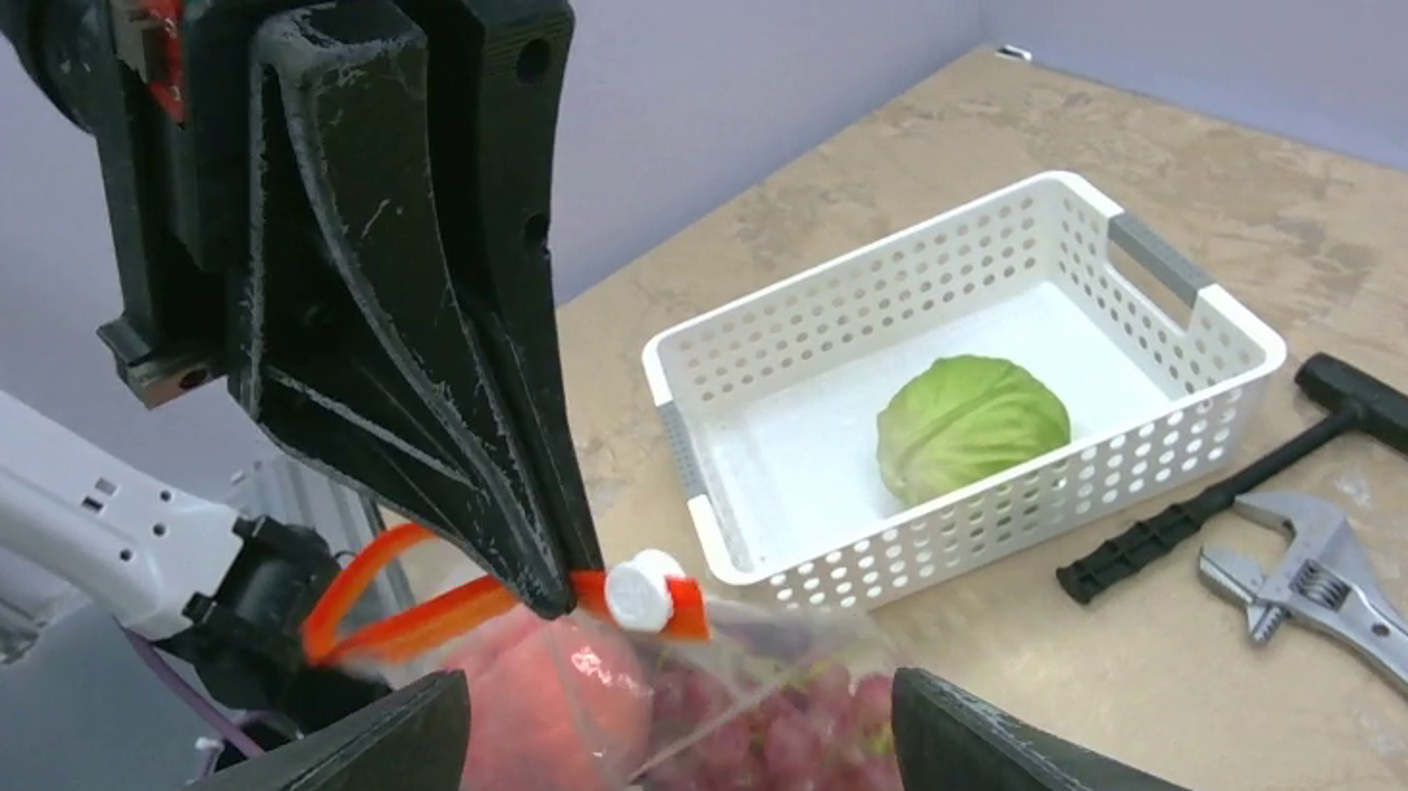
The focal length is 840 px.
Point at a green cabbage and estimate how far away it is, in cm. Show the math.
Location: (972, 424)
Edges: (875, 454), (1044, 384)
Size in the image = sqrt((1044 - 875)^2 + (454 - 384)^2) = 183 px
Physical size ≈ 9.3 cm
Distance from the camera = focal length * physical size / size in the image = 840 * 9.3 / 183 = 42.7 cm
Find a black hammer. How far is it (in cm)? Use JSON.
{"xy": [1260, 484], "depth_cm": 43.5}
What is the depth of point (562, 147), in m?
0.71
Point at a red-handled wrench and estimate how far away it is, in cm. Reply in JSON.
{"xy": [1337, 616], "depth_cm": 37.9}
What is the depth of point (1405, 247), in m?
0.51
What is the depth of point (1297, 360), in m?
0.48
